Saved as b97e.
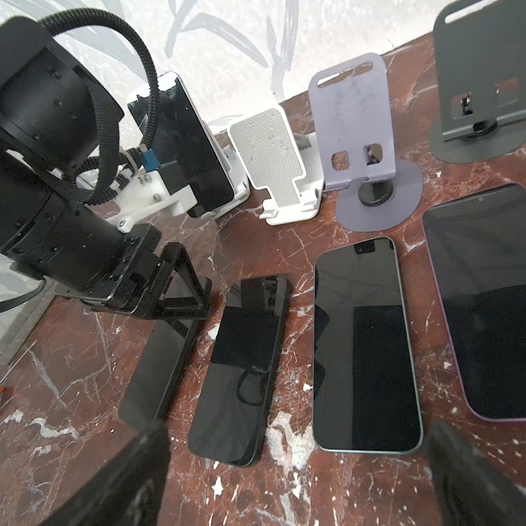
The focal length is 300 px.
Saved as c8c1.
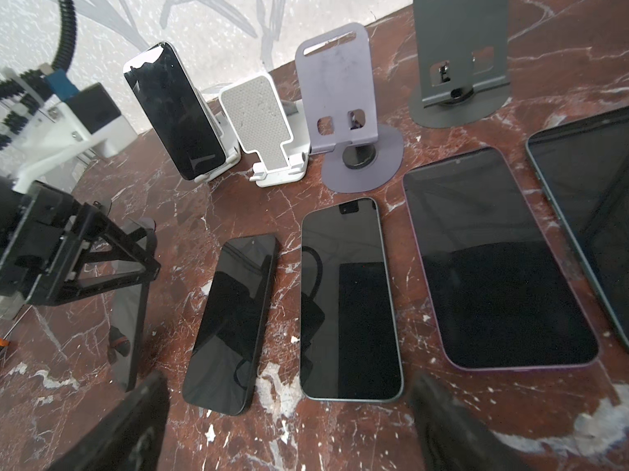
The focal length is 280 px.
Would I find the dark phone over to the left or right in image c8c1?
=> Left
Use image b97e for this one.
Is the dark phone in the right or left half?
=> Right
